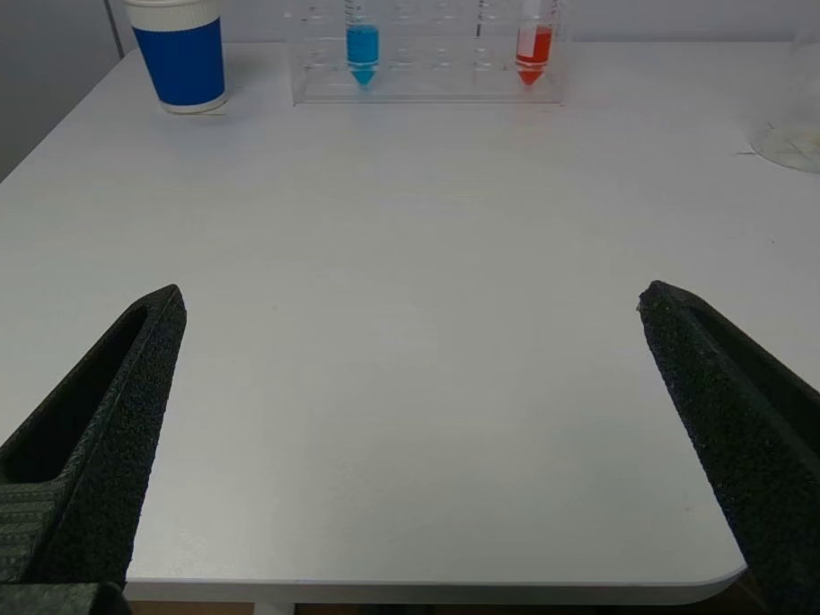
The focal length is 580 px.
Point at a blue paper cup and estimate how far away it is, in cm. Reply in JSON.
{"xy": [182, 40], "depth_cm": 46.9}
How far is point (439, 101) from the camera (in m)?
0.53
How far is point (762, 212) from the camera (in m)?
0.39
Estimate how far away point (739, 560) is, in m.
0.21
